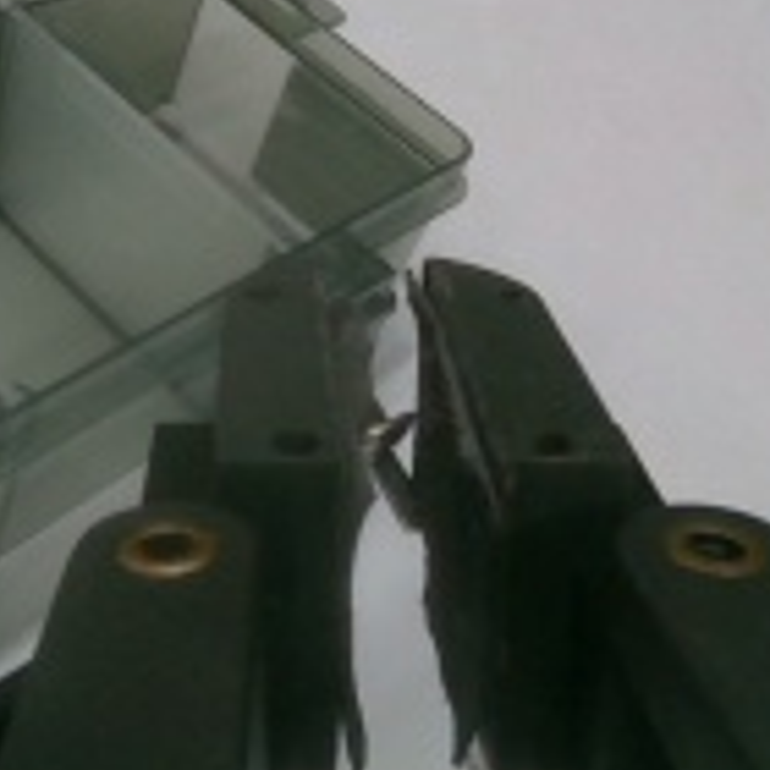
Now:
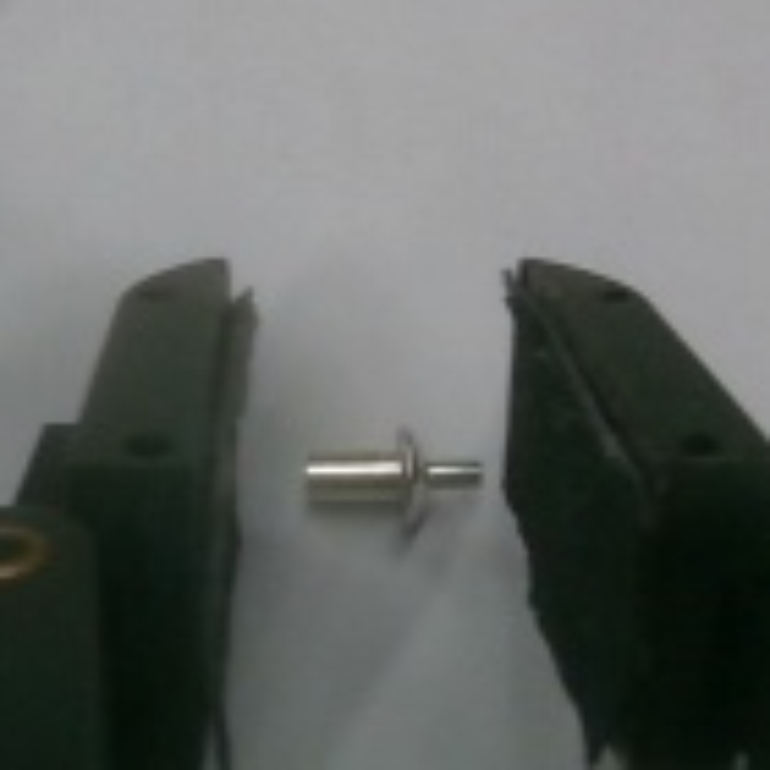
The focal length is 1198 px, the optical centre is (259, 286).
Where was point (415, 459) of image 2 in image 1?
hidden
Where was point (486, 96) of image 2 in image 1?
[740, 421]
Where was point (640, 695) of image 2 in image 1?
on the gripper
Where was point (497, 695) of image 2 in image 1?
out of view
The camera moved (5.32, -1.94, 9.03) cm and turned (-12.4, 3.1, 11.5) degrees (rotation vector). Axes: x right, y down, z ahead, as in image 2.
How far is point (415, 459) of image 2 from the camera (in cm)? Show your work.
Same point in image 1: hidden, so can't triangulate
Depth by eye ≈ 11.3 cm
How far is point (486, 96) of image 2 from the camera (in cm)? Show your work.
Same point in image 1: (740, 421)
Lens distortion: small
Corrected for the turn = (740, 421) rotated by (12.4, -3.1, -11.5) degrees = (661, 71)
Parallax in x = 661 − 486 = 175 px
Pixels from centre = 661 − 259 = 402 px
Depth = (focal length × move right − pixels from centre × move ahead) / parallax = (1198 × 5.32 − 402 × 9.03) / 175 = (6373.36 − 3630.06) / 175 = 2743.3 / 175 = 15.7 cm
